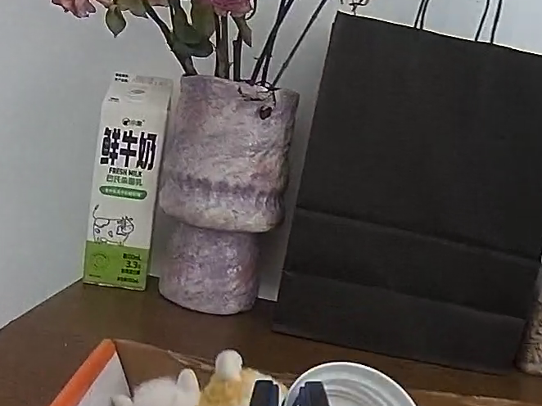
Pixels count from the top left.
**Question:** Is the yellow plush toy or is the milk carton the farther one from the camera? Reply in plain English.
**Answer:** From the camera's viewpoint, the farther of the yellow plush toy and the milk carton is the milk carton.

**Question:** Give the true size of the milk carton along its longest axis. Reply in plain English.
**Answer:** The longest side of the milk carton is approximately 23.5 cm.

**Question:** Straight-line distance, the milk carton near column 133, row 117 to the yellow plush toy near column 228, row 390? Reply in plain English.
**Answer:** The segment joining the milk carton near column 133, row 117 and the yellow plush toy near column 228, row 390 has a length of 43.5 cm.

